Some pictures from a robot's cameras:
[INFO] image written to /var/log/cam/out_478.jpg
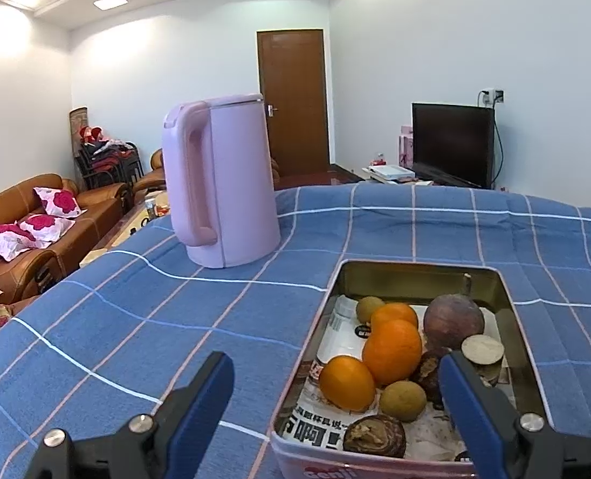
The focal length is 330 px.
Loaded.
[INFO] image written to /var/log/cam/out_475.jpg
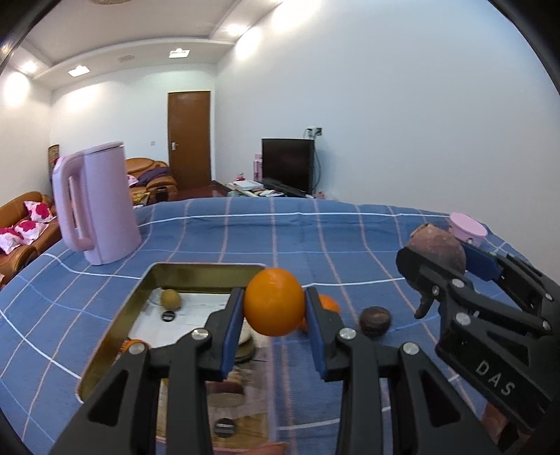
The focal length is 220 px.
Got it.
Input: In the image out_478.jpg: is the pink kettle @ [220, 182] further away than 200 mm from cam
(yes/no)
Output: yes
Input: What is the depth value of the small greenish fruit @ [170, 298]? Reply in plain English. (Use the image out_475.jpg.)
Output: Maybe 219 mm.
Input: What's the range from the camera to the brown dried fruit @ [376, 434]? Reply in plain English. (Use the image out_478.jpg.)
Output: The camera is 151 mm from the brown dried fruit @ [376, 434].
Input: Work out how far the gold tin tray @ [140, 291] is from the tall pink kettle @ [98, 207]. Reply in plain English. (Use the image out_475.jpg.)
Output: Just about 196 mm.
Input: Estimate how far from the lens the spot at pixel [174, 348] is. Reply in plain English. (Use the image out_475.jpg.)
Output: Estimated at 64 mm.
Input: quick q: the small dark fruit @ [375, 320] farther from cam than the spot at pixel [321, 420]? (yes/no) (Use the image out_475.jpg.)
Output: yes
